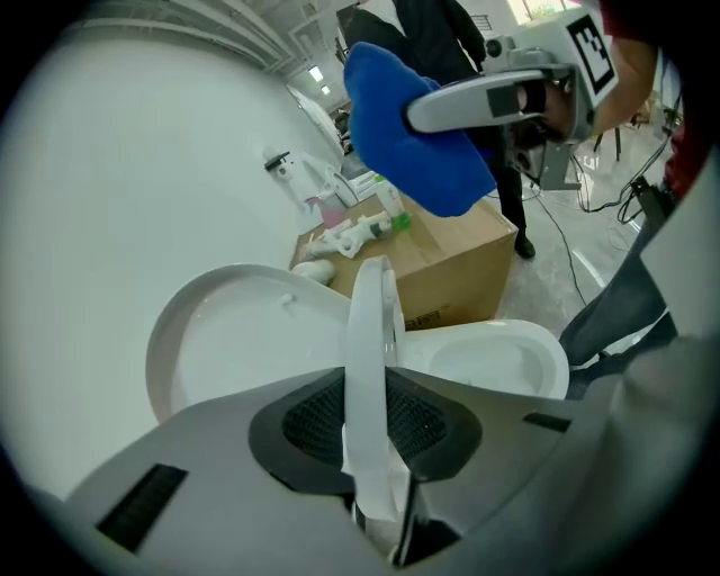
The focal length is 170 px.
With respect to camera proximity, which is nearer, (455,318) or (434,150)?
(434,150)

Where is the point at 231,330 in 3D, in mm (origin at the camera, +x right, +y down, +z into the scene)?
(-214, 74, 237)

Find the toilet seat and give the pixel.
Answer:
(368, 336)

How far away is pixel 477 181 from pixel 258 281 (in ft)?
1.18

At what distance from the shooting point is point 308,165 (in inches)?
60.71

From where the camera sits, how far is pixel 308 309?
1.255 ft

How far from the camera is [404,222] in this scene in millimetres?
546

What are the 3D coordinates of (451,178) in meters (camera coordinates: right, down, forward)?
(0.076, -0.089, 0.116)

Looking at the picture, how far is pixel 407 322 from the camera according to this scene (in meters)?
0.58

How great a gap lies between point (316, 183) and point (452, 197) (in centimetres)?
183.6

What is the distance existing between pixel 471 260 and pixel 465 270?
0.04m

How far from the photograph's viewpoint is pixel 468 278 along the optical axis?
1.417ft

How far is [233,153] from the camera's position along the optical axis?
0.68 metres

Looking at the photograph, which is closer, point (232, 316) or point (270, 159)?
point (232, 316)

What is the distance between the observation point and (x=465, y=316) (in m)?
0.56

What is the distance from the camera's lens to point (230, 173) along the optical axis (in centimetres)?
63.9

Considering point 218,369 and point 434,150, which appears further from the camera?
point 218,369

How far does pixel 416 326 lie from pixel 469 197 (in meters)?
0.54
